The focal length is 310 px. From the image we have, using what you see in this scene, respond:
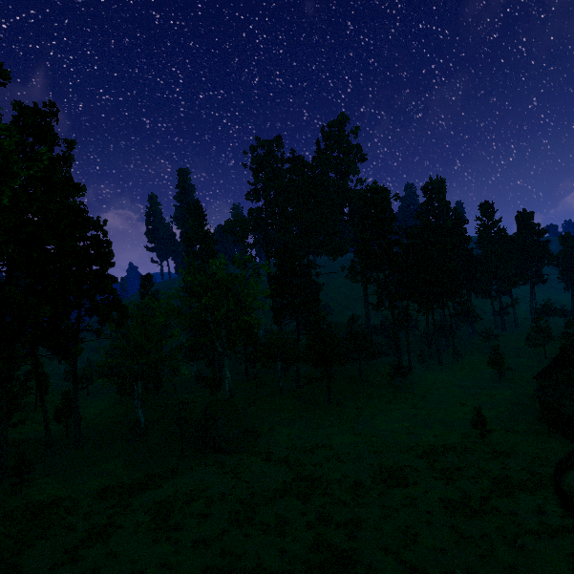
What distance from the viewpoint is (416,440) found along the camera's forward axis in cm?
3444

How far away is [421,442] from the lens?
33.9m

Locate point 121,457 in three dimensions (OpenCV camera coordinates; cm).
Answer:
(-1920, 1987, 3508)

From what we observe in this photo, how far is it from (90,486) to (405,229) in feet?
226

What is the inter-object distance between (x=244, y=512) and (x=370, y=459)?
14118 millimetres

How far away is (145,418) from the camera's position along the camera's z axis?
147 ft

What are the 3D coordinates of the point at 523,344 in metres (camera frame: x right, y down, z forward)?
(53.37, 12.99, 69.87)

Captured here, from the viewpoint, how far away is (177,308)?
119ft

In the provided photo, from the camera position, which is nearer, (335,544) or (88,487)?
(335,544)

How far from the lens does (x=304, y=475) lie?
28.7 meters

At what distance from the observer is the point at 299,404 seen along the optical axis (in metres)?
46.1

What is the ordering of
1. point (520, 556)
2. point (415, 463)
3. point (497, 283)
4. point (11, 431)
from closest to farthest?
point (520, 556) < point (415, 463) < point (11, 431) < point (497, 283)

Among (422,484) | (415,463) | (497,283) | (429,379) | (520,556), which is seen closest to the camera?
(520,556)

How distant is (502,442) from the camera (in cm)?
3208

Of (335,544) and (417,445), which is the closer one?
(335,544)

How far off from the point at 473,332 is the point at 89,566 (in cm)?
8528

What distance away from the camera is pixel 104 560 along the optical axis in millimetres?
19638

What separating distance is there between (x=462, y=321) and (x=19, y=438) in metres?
88.5

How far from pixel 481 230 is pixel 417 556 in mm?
78357

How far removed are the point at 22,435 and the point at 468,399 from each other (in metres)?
62.9

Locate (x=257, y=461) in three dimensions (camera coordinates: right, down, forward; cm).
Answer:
(-311, 1826, 3178)

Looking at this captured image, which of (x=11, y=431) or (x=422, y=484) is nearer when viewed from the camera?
(x=422, y=484)

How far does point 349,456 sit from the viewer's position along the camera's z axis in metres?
32.5
